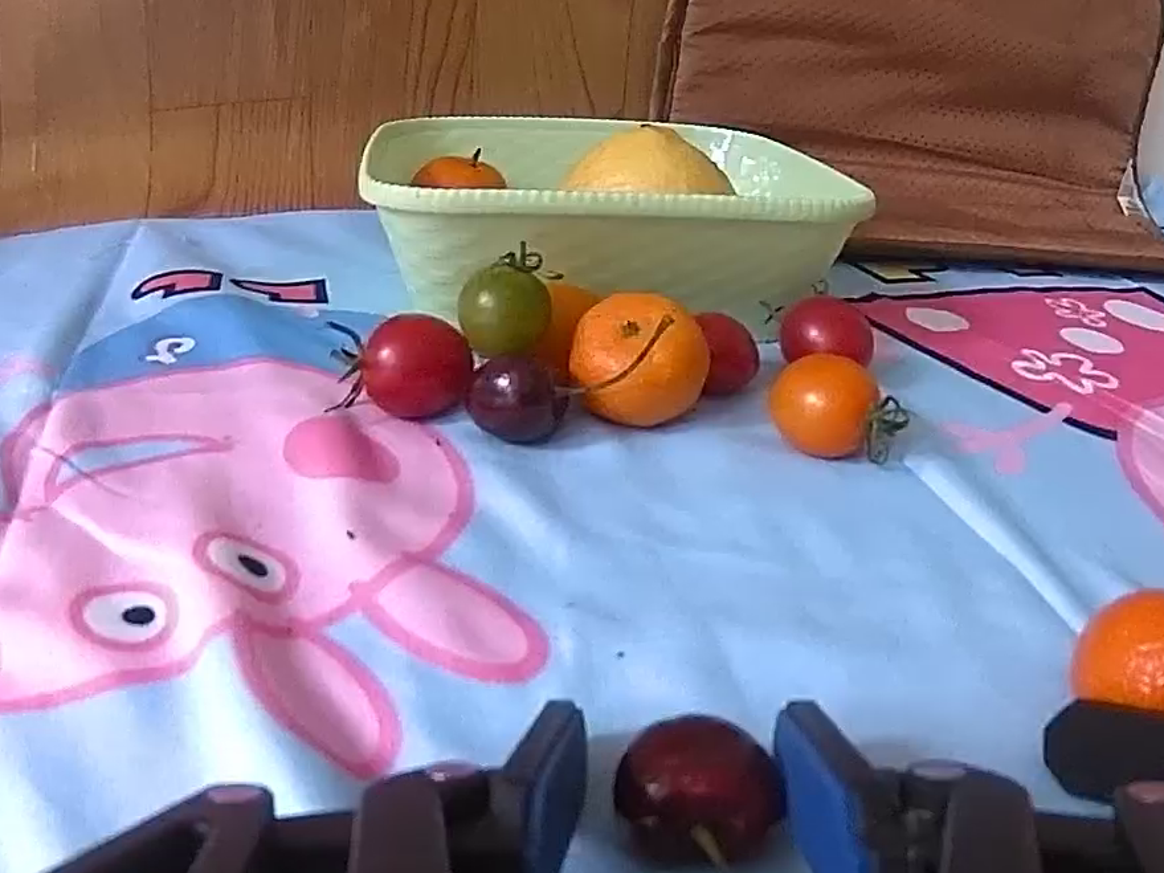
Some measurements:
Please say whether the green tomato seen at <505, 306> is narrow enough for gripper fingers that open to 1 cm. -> no
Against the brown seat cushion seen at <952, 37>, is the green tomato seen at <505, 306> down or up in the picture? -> down
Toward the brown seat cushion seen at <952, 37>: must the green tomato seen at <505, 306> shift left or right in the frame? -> right
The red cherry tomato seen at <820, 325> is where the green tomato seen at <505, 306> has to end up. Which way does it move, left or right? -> right
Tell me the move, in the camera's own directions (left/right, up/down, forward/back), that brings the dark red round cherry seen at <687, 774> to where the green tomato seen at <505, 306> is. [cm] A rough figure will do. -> left: 5 cm / up: 9 cm / forward: 11 cm
